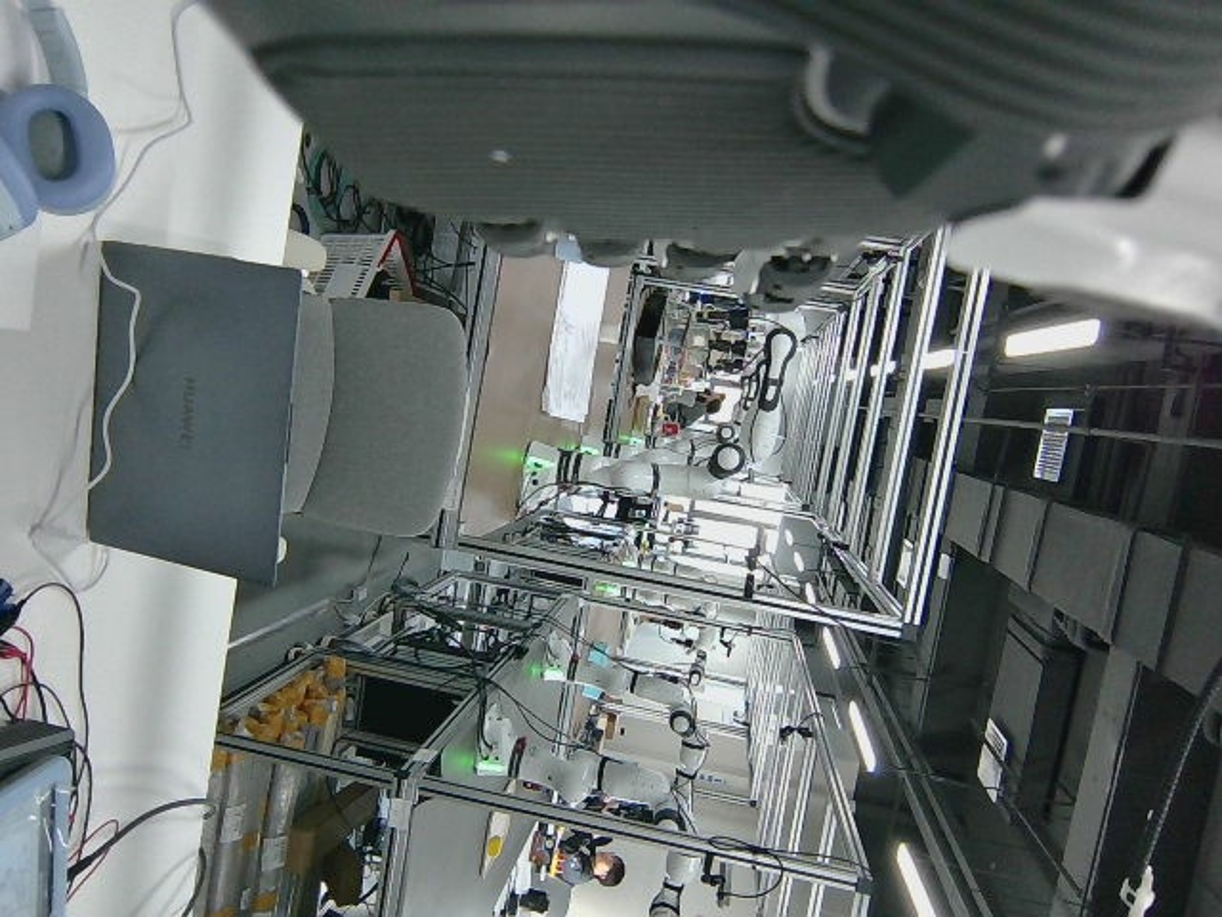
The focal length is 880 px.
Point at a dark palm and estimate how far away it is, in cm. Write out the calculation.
Pixel: (669, 98)
Opposite edges: (306, 127), (1184, 127)
Apparent size = 1184 − 306 = 878 px
Physical size ≈ 8.9 cm
Depth = focal length × physical size ÷ apparent size = 880 × 8.9 ÷ 878 = 8.9 cm
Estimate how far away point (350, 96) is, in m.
0.093
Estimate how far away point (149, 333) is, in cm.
87.3
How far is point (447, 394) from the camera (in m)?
1.238
